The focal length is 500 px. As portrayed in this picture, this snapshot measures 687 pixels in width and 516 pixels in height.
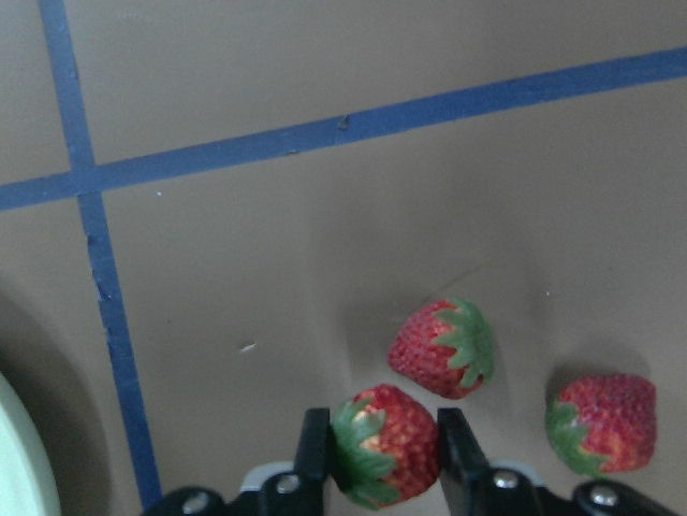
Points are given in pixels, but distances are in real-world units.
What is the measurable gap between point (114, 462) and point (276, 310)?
90mm

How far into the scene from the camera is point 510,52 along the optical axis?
0.171 m

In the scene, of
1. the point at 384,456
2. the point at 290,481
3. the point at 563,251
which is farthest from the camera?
the point at 563,251

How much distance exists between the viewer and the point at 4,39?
0.187 m

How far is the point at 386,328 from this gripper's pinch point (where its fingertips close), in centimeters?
4.0

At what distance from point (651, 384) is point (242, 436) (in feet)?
0.482

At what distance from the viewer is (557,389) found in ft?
0.587

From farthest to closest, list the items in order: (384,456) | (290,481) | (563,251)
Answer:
(563,251) → (384,456) → (290,481)

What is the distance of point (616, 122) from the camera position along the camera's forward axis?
6.67 inches

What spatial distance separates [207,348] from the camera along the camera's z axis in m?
0.189

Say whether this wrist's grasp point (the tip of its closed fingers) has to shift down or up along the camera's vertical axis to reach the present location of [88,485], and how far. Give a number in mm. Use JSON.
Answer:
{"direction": "down", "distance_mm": 32}

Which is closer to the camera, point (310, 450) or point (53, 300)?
point (310, 450)

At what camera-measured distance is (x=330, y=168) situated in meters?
0.179

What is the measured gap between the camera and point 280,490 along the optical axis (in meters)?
0.110

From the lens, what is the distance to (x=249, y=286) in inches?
7.32

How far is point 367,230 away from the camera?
0.591 ft

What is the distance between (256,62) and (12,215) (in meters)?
0.112

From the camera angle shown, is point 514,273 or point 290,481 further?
point 514,273

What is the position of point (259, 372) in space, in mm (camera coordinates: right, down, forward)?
(-32, 43, 188)

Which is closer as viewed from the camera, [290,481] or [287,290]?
[290,481]

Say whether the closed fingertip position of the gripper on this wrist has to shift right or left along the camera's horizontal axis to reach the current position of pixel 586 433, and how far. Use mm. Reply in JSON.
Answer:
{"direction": "right", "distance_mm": 62}

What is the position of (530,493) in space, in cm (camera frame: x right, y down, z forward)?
(4.0, 5.1, 10.8)

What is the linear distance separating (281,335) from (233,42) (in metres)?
0.108

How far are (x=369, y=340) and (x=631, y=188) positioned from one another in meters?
0.105

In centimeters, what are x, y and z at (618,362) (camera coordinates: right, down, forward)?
(9.7, 3.7, 17.6)

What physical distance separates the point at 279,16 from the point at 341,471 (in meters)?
0.152

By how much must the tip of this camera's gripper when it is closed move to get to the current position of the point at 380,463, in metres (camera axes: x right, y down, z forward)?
(-0.003, -0.003, -0.026)
